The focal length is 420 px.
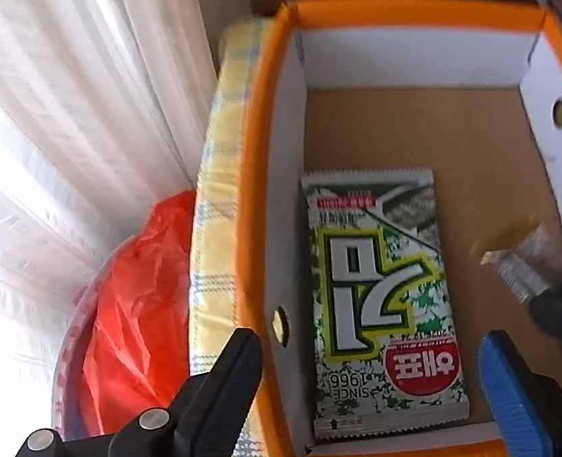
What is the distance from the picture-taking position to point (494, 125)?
0.823 ft

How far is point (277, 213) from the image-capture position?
202 millimetres

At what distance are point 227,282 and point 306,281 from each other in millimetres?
46

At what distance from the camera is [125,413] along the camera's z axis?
1.095 feet

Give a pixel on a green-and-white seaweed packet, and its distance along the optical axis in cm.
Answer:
[383, 295], 20.3 cm

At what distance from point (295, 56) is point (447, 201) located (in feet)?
0.432

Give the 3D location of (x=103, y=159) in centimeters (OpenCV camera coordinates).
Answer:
(-16.1, -6.0, 34.6)

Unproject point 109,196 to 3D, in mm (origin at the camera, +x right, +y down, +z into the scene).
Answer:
(-177, -32, 401)

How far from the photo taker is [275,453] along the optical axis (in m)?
0.129

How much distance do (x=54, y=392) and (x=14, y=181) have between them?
207 mm

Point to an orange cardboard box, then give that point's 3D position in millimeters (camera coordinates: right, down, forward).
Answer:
(252, 174), at (-13, -24, 181)

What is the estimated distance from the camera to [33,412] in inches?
12.74

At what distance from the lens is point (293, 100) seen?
0.816 feet

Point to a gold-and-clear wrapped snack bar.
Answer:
(515, 261)

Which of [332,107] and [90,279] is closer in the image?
[332,107]

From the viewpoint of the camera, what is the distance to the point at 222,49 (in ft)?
1.114

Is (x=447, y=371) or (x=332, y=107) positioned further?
(x=332, y=107)

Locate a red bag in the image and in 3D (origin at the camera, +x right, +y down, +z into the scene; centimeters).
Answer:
(137, 309), at (-12.4, 6.6, 33.5)

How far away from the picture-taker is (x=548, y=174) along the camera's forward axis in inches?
9.04

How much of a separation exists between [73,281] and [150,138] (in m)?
0.172

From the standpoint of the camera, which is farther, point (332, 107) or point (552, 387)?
point (332, 107)
